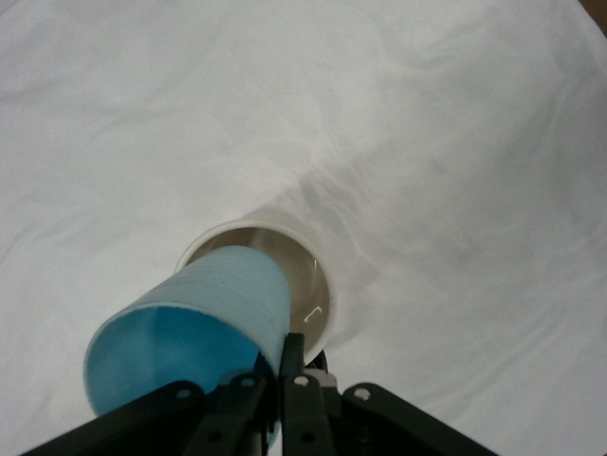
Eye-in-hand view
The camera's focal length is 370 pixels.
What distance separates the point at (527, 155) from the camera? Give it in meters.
0.290 m.
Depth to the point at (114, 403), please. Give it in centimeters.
14.5 cm.
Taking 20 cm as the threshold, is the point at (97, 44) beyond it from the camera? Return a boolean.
True
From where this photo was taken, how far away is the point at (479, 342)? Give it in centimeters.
30.2 cm.
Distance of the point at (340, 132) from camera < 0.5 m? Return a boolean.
True
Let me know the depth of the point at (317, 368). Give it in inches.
11.6 in.
